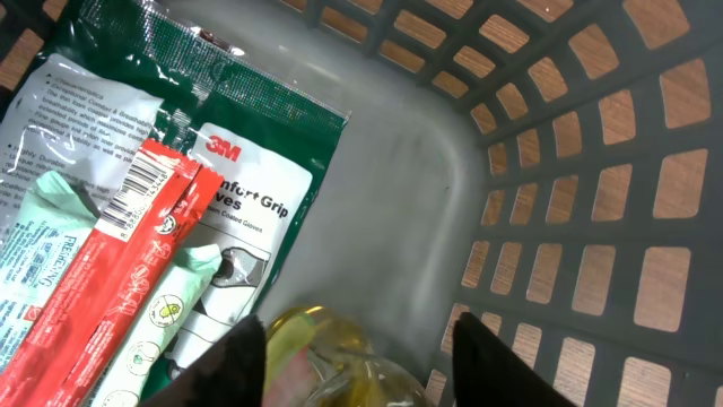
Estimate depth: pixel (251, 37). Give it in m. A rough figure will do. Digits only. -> 0.20
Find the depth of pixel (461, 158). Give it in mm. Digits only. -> 226
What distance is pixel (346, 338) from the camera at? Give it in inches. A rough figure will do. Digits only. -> 8
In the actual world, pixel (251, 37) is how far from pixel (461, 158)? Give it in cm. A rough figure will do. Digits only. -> 14
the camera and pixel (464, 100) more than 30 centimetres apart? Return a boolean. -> false
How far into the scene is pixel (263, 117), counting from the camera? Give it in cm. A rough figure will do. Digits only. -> 20
